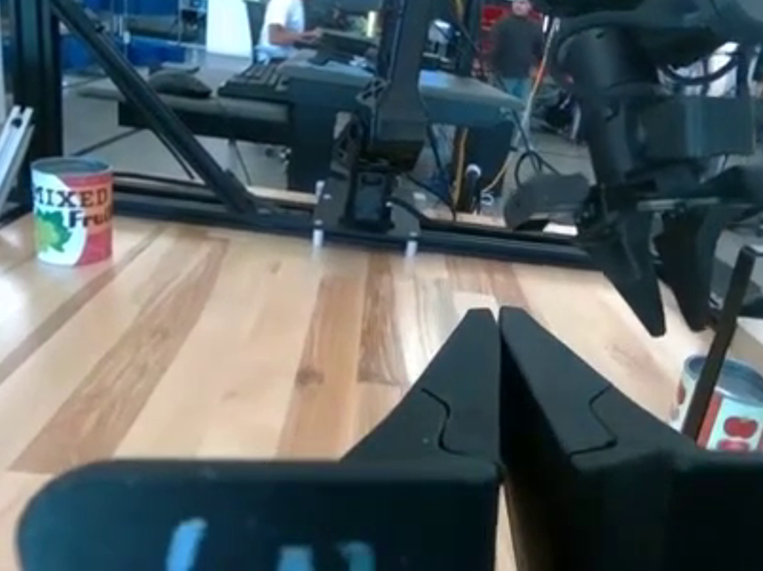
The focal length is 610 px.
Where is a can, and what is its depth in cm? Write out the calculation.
Location: (71, 215)
Opposite edges: (72, 158), (72, 266)
Apparent span = 266 - 158 = 108 px
True span: about 10.1 cm
Depth = focal length * true span / apparent span = 610 * 10.1 / 108 = 57.0 cm
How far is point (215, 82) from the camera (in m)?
1.289
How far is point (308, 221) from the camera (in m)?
0.731
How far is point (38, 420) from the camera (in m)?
0.363
